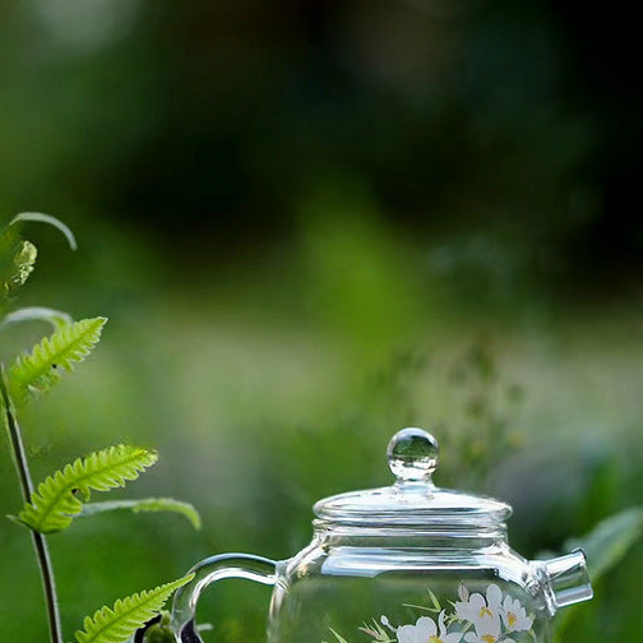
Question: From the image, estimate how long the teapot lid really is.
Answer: around 4.7 cm

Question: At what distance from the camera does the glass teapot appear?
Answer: around 52.6 cm

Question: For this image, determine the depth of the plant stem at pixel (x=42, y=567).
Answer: around 56.6 cm

